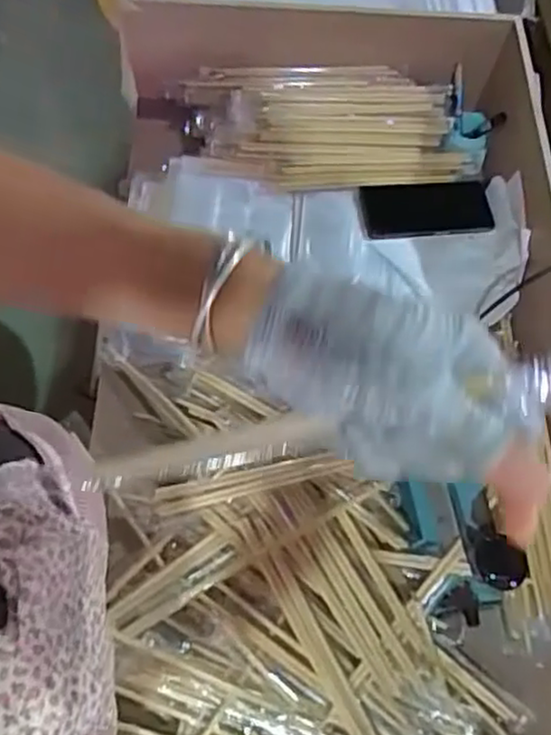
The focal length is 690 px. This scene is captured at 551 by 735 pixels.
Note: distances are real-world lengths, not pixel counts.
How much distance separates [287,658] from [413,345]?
0.512 meters

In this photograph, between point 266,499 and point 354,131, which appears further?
point 354,131

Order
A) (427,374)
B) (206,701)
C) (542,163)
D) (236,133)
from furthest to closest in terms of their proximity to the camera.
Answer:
(236,133) → (542,163) → (206,701) → (427,374)

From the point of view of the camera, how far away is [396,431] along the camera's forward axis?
269 millimetres

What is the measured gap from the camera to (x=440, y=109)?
35.58 inches

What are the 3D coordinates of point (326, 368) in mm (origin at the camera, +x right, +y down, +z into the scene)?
(20, 0, 268)

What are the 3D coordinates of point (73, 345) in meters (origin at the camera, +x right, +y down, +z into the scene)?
(-0.398, -0.049, 1.381)

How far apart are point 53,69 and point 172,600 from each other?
1.367 meters

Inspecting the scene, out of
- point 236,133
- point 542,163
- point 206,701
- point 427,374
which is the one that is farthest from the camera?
point 236,133

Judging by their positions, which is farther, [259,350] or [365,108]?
[365,108]

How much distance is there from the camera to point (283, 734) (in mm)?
669

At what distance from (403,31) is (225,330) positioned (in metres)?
0.718

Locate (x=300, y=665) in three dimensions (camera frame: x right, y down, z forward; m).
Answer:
(0.024, 0.276, 0.682)

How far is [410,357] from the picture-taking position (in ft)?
0.839

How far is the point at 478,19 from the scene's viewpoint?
2.670 ft

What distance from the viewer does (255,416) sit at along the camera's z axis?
789 millimetres

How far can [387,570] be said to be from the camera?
0.698 metres

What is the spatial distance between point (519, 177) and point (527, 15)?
2.983 feet

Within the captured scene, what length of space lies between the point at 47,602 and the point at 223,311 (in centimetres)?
21.3

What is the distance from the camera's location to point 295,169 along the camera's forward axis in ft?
2.893

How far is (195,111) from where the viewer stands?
0.939 meters

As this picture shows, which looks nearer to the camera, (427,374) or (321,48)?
(427,374)

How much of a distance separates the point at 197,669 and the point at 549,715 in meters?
0.337
